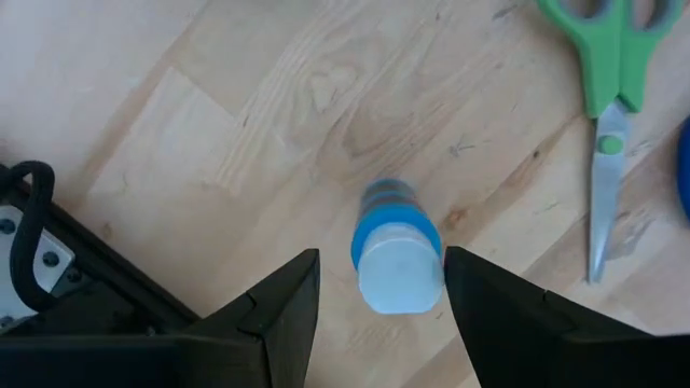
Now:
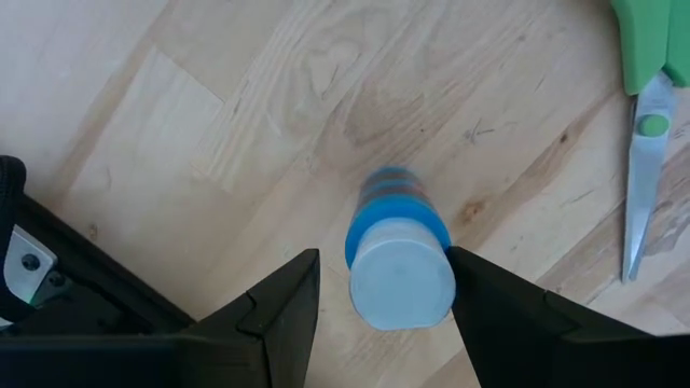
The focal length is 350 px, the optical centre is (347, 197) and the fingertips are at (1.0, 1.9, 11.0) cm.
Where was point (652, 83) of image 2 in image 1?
[609, 109]
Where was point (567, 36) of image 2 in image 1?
[537, 66]
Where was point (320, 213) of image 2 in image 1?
[320, 216]
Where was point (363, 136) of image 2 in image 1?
[360, 148]
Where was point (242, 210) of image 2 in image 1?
[248, 213]
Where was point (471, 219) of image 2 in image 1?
[455, 225]
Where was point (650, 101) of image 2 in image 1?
[608, 125]
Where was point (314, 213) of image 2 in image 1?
[314, 216]
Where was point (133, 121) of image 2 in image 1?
[149, 131]
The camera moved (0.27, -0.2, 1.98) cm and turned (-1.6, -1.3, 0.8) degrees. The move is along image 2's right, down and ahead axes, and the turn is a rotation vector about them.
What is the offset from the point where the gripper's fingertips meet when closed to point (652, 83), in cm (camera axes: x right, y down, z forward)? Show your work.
Match in image 1: (609, 109)
Lens distortion: small
Corrected for the turn = (609, 109) rotated by (1.6, 1.3, -0.8) degrees = (622, 93)
Shift in x = 622 - 652 = -30 px
Pixels from centre = 622 - 347 = 275 px
Depth = (focal length · move right - pixels from centre · move ahead) / shift = (350 · 0.27 - 275 · 1.98) / (-30) = (94.5 - 544.5) / (-30) = -450 / (-30) = 15.0 cm
Right of the camera ≈ 13.2 cm
Down from the camera ≈ -5.0 cm
From the fingertips = (right, down, depth) - fingertips = (13.2, -5.0, 15.0) - (1.0, 1.9, 11.0) = (12.2, -6.9, 4.0) cm
Would the fingertips close on that exact spot? no
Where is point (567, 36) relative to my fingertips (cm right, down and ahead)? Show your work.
Match in image 1: (537, 66)
Lens distortion: small, but there's too little parallax to triangulate reliably
Estimated depth ≈ 15.6 cm
Right of the camera ≈ 9.9 cm
Down from the camera ≈ -7.3 cm
From the fingertips = (right, down, depth) - fingertips = (9.9, -7.3, 15.6) - (1.0, 1.9, 11.0) = (8.9, -9.2, 4.6) cm
Would the fingertips close on that exact spot? no
